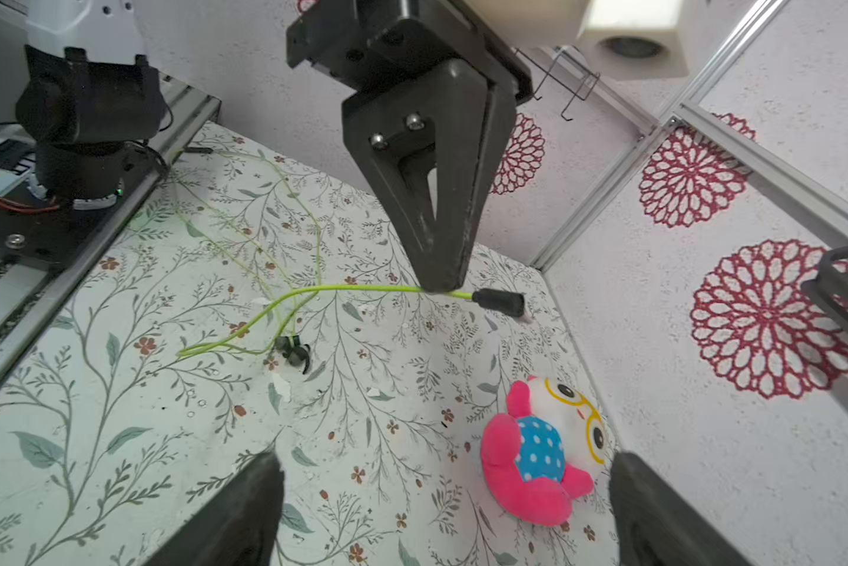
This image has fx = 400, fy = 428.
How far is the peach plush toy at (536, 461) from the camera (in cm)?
47.2
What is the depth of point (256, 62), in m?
0.644
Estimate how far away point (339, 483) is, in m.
0.358
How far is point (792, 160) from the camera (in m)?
0.594
